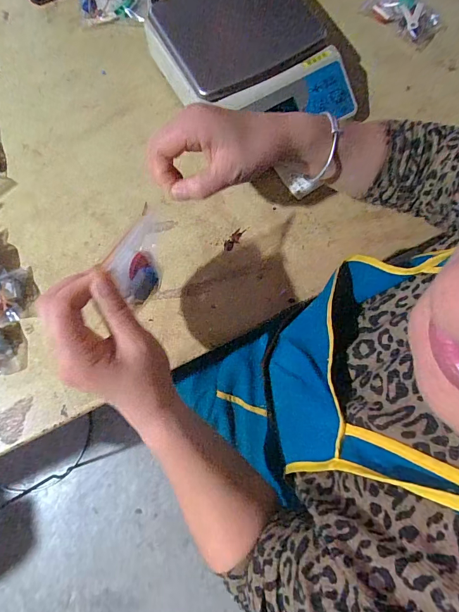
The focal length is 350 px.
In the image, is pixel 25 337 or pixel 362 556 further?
pixel 25 337

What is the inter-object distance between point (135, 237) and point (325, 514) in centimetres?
35.1

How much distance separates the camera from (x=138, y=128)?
469 mm

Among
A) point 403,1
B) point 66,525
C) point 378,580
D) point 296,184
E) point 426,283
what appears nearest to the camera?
point 378,580

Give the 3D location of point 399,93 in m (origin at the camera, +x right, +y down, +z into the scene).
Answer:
(0.243, -0.305, 0.503)

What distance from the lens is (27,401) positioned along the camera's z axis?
0.396 m

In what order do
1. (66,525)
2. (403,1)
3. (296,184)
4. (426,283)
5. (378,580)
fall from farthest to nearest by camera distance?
(66,525) → (403,1) → (296,184) → (426,283) → (378,580)

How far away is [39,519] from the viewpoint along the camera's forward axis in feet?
3.281

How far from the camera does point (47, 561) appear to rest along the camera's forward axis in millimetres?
975

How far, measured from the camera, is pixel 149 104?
478 millimetres

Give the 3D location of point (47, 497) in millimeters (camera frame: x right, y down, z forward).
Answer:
(-523, 545, 1017)

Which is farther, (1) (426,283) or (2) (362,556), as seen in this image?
(1) (426,283)

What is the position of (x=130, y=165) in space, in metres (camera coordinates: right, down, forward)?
(-0.132, -0.189, 0.458)

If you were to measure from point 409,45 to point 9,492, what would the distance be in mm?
1371

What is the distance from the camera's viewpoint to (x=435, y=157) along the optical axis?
363 millimetres

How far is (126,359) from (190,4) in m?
0.480

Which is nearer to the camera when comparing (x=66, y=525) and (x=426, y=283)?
(x=426, y=283)

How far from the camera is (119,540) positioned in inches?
39.54

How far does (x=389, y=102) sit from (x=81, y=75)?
442 millimetres

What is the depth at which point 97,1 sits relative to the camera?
1.621 ft

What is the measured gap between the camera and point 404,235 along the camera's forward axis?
17.90 inches

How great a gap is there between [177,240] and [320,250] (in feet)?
0.595

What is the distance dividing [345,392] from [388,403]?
0.056 metres
